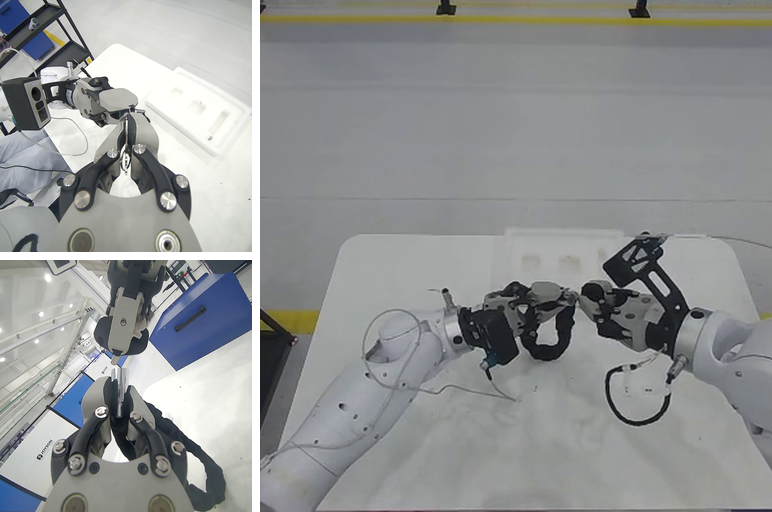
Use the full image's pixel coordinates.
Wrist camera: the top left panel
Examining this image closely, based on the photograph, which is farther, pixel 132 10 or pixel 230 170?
pixel 132 10

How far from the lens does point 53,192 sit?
0.73 m

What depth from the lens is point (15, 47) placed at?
63.2 centimetres

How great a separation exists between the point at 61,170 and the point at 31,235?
39.0 cm

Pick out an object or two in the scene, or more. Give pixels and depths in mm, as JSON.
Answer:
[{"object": "pale arm cover", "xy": [16, 229], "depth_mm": 273}]

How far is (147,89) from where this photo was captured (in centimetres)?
48.8

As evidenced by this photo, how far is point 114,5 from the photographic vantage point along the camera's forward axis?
72.25 inches

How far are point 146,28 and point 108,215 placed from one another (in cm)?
201.9

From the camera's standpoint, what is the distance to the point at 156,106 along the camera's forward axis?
417mm

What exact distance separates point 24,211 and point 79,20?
9.118 feet

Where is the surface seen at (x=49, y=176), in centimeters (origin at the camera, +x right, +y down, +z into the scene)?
(-42.2, 27.7, 63.3)

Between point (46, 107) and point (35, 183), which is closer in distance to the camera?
point (46, 107)

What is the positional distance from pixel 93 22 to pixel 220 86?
2190 mm

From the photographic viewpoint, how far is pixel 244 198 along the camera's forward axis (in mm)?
307

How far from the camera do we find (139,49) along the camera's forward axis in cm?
136.8

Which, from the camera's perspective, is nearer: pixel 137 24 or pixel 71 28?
pixel 137 24

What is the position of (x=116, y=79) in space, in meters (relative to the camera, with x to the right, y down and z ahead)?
(-0.051, -0.230, 0.542)

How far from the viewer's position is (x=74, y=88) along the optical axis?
0.22 metres
